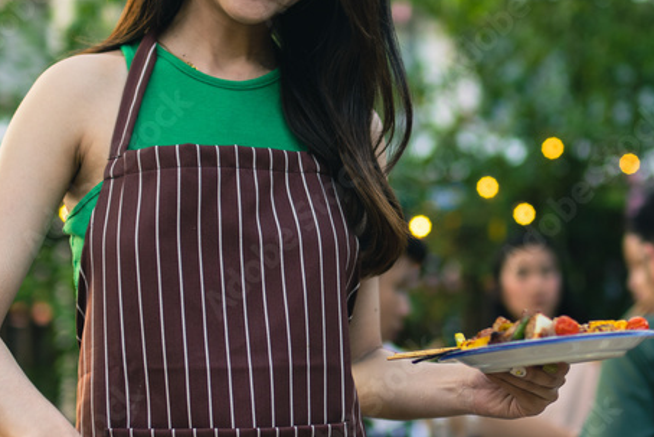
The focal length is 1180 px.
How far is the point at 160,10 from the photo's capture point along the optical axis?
6.29ft

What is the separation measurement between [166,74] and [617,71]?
5.75 metres

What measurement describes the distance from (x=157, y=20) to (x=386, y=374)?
67cm

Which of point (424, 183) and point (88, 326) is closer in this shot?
point (88, 326)

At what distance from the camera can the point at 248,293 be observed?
171 cm

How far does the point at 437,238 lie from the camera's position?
683 centimetres

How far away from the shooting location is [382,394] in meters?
1.90

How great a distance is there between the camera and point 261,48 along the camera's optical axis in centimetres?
198

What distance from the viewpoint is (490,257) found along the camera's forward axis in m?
6.92

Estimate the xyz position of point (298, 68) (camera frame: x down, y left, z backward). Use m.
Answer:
(-0.25, 0.05, -1.97)

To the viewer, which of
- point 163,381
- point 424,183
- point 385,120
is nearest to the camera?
point 163,381

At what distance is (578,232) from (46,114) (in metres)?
5.93

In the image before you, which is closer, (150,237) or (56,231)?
(150,237)

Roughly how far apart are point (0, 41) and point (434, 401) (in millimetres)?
5392

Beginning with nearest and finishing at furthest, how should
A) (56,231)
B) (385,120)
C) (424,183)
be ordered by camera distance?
(385,120) → (56,231) → (424,183)

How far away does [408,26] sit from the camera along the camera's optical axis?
29.6ft

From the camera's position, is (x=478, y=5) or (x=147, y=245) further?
(x=478, y=5)

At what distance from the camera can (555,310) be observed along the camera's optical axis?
5735 millimetres

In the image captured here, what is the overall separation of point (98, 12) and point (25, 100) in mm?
4794

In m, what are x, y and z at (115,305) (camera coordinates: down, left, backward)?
(0.12, 0.29, -1.69)

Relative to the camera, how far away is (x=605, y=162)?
704cm

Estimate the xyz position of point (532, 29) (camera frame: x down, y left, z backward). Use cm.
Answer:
(-116, -126, -719)

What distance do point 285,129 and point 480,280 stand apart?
5.16 meters
